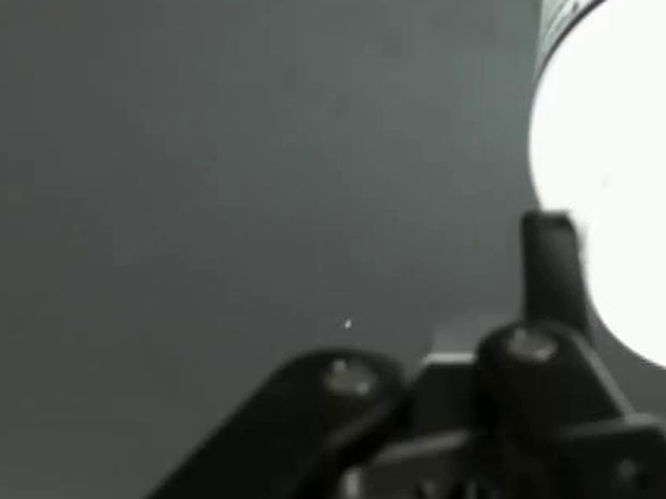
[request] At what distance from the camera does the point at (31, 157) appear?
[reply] 36.0 cm.
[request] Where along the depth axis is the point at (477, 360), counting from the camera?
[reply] 12.6 cm from the camera.
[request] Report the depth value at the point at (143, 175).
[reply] Somewhere near 35.6 cm.
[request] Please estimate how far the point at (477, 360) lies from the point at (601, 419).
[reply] It's about 1.9 cm.
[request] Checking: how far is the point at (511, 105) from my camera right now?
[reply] It's 32.0 cm away.
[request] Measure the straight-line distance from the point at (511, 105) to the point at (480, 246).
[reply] I'd say 4.7 cm.
